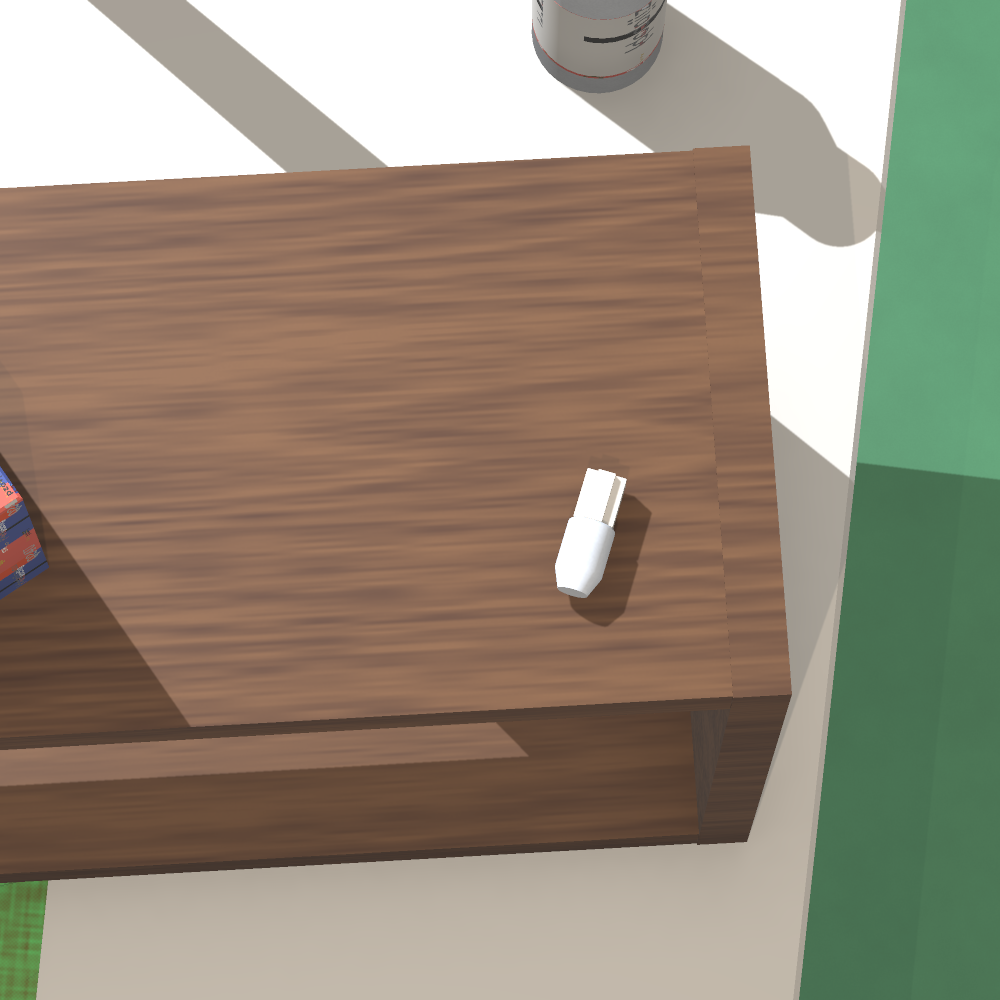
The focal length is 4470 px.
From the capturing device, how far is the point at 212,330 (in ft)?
4.248

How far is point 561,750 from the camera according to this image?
1.478m

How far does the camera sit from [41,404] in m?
1.289

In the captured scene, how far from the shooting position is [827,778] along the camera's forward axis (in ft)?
7.591

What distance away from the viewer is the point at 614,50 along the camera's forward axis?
1.515 metres

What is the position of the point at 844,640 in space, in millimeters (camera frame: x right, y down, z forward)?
(180, 73, 2333)

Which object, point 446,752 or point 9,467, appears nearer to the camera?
point 9,467

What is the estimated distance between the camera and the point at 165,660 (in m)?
1.270

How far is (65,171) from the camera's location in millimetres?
1547

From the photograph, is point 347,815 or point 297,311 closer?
point 297,311

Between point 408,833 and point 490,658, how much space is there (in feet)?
0.697

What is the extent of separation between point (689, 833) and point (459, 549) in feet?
0.745

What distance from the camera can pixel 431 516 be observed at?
1.281 m

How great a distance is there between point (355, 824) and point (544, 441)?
9.06 inches

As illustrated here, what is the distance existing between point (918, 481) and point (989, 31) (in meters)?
0.257

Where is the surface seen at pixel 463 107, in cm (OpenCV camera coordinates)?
(-1.3, -13.6, 155.4)
